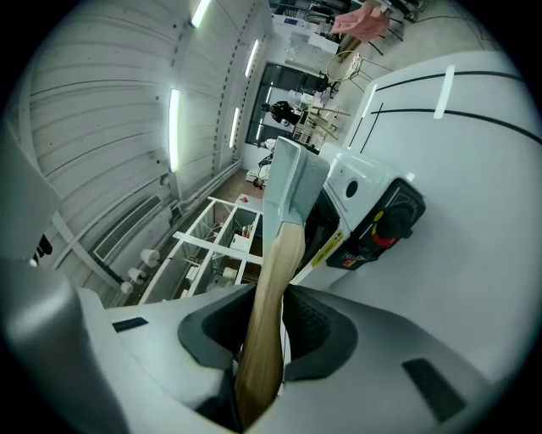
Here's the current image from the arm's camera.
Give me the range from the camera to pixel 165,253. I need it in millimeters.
1801 millimeters
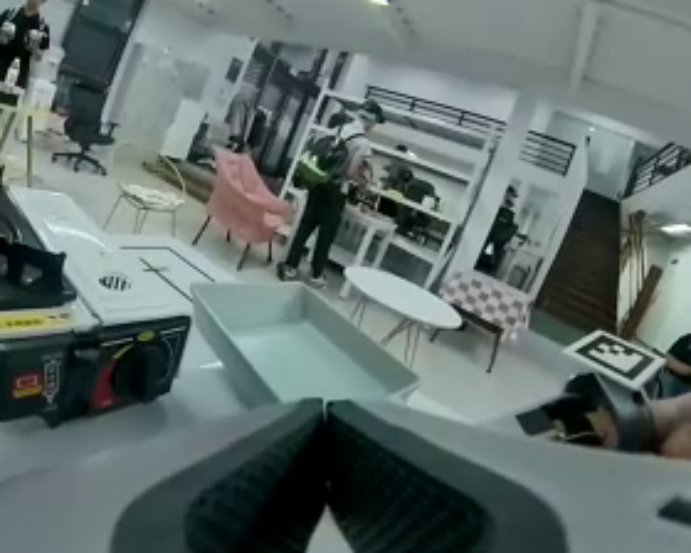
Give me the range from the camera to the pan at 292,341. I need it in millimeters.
421 millimeters
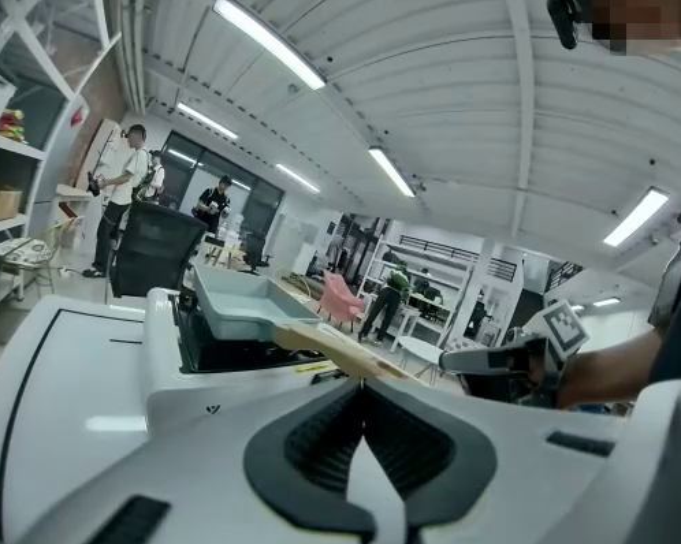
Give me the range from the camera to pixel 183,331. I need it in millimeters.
238 millimeters
